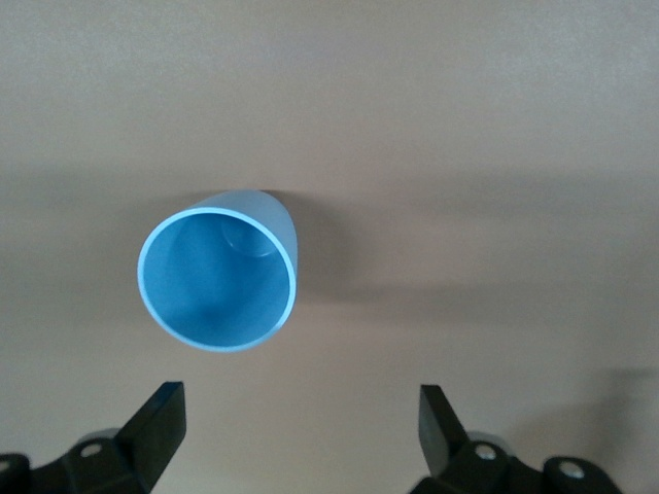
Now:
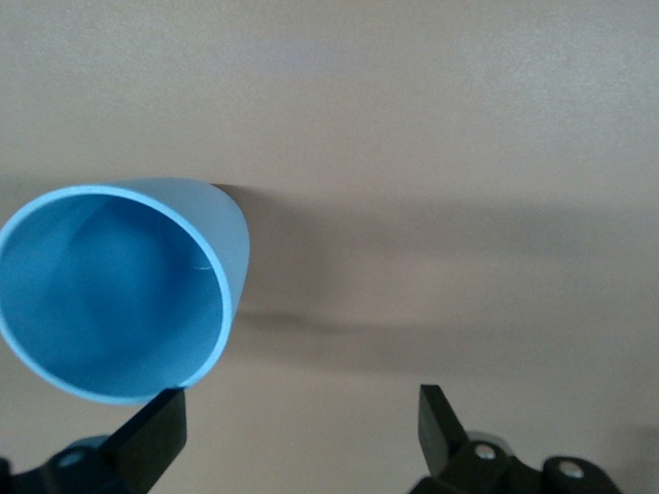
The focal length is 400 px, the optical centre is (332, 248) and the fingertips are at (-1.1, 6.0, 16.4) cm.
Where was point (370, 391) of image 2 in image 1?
[391, 339]
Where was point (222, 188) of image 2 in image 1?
[270, 193]
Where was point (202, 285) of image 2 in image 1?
[260, 269]
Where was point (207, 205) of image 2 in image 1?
[267, 209]
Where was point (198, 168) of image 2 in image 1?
[249, 178]
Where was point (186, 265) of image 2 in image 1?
[245, 254]
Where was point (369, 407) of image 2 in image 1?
[390, 351]
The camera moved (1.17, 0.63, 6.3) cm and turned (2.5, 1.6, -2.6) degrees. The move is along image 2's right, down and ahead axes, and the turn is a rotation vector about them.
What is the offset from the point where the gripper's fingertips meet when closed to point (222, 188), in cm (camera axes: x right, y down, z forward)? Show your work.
Match in image 1: (270, 193)
Lens distortion: small
With the camera's turn undone = (270, 193) rotated by (-2.5, -1.6, 2.6) degrees = (261, 207)
Shift in x = 261 - 222 = 39 px
Pixels from centre = 261 - 332 = -71 px
Depth = (focal length * move right - pixels from centre * move ahead) / shift = (400 * 1.17 - (-71) * 6.3) / 39 = (468 - (-447.3)) / 39 = 915.3 / 39 = 23.5 cm
Right of the camera = (x - centre x) * depth / focal length = (222 - 332) * 23.5 / 400 = -6.5 cm
Down from the camera = (y - centre y) * depth / focal length = (188 - 248) * 23.5 / 400 = -3.5 cm
Offset = (right, down, depth) - fingertips = (-6.5, -3.5, 23.5) - (-1.1, 6.0, 16.4) = (-5.4, -9.5, 7.1) cm
Between the fingers? no
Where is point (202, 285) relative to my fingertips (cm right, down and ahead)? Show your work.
Match in image 1: (260, 269)
Lens distortion: small
With the camera's turn undone = (260, 269) rotated by (-2.5, -1.6, 2.6) degrees = (247, 283)
Shift in x = 247 - 202 = 45 px
Pixels from centre = 247 - 332 = -85 px
Depth = (focal length * move right - pixels from centre * move ahead) / shift = (400 * 1.17 - (-85) * 6.3) / 45 = (468 - (-535.5)) / 45 = 1003.5 / 45 = 22.3 cm
Right of the camera = (x - centre x) * depth / focal length = (202 - 332) * 22.3 / 400 = -7.2 cm
Down from the camera = (y - centre y) * depth / focal length = (285 - 248) * 22.3 / 400 = 2.1 cm
Offset = (right, down, depth) - fingertips = (-7.2, 2.1, 22.3) - (-1.1, 6.0, 16.4) = (-6.1, -3.9, 5.9) cm
Between the fingers? no
